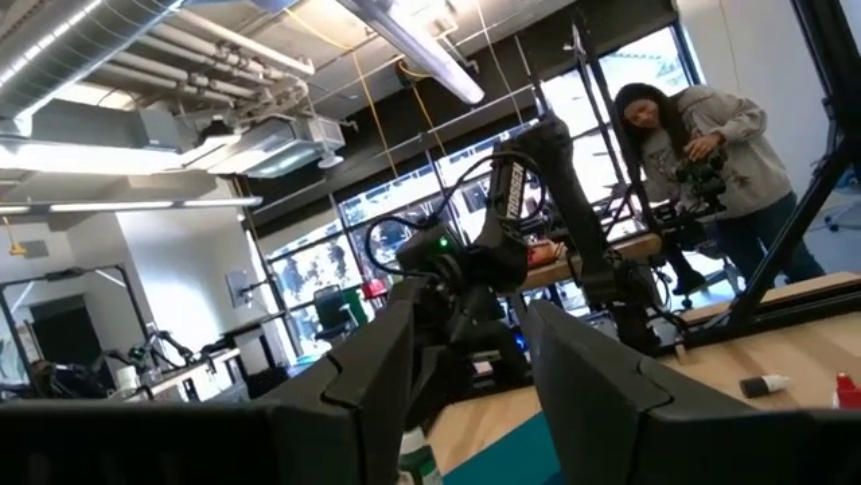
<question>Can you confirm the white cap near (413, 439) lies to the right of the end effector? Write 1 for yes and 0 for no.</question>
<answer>0</answer>
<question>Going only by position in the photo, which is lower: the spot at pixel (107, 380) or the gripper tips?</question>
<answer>the spot at pixel (107, 380)</answer>
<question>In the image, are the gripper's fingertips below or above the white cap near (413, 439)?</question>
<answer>above</answer>
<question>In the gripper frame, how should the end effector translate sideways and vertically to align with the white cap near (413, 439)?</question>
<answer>2.8 centimetres left, 23.8 centimetres down</answer>
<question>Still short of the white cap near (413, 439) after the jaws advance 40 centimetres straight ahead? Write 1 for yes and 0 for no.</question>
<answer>0</answer>
